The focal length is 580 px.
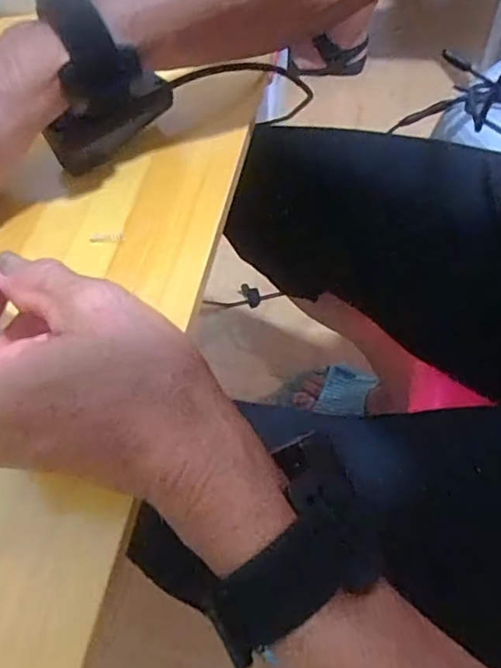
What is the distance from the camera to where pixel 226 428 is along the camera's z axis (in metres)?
0.188

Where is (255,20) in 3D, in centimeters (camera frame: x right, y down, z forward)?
(0.2, -15.0, 25.4)

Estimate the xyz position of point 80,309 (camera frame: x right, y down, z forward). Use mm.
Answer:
(-57, -10, 187)

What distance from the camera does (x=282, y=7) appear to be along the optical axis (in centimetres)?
25.1

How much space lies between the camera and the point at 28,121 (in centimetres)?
23.6

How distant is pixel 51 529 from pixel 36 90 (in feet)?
0.580

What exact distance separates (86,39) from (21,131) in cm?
4.9

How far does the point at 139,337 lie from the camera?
0.615 feet

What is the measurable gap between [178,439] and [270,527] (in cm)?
3.7

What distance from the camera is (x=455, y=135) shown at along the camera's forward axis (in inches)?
24.71

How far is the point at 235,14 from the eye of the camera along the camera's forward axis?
245mm

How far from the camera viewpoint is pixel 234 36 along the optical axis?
0.260 m

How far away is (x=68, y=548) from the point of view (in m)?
0.220

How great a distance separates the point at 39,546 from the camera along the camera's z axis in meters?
0.220

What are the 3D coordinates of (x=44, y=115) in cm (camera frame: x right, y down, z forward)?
(-9.3, -9.9, 23.8)
